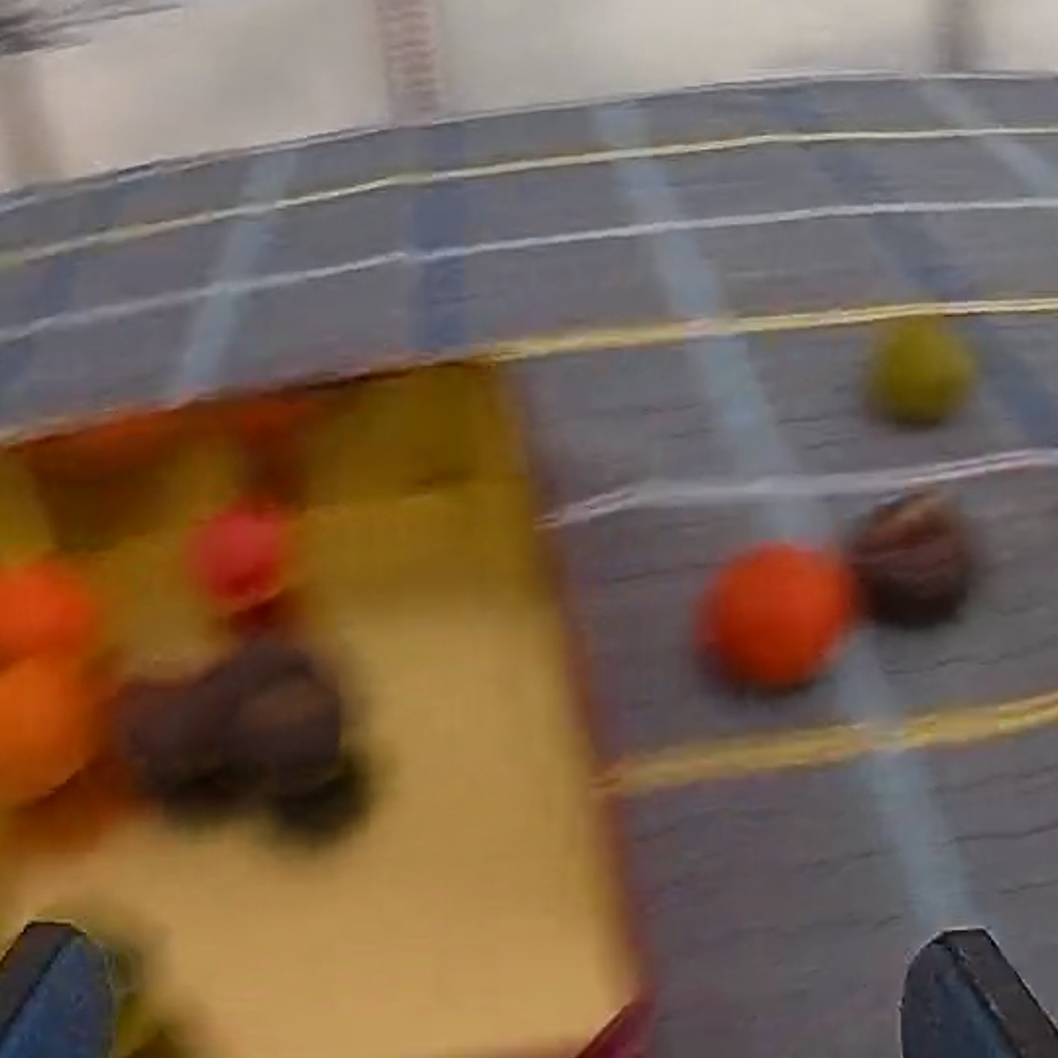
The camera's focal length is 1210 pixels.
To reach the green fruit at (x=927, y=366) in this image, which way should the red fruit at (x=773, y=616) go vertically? up
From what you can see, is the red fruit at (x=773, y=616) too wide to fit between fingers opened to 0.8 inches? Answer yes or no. Yes.
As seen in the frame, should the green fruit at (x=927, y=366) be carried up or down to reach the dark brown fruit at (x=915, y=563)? down
